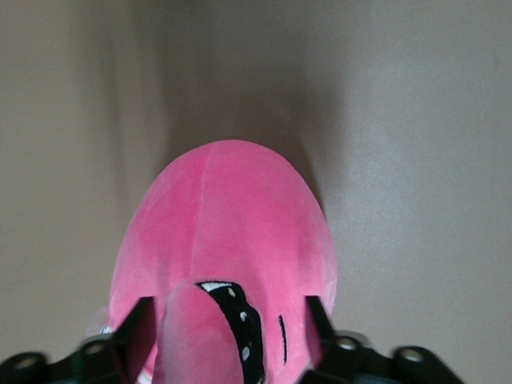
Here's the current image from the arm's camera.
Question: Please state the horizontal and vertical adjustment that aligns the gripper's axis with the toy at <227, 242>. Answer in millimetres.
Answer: 1 to the left; 32 up

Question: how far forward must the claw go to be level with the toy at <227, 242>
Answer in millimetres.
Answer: 7

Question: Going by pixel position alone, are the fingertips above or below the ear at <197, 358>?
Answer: above

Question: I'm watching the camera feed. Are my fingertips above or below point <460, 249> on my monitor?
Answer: below

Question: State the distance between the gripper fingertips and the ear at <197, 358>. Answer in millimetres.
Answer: 50

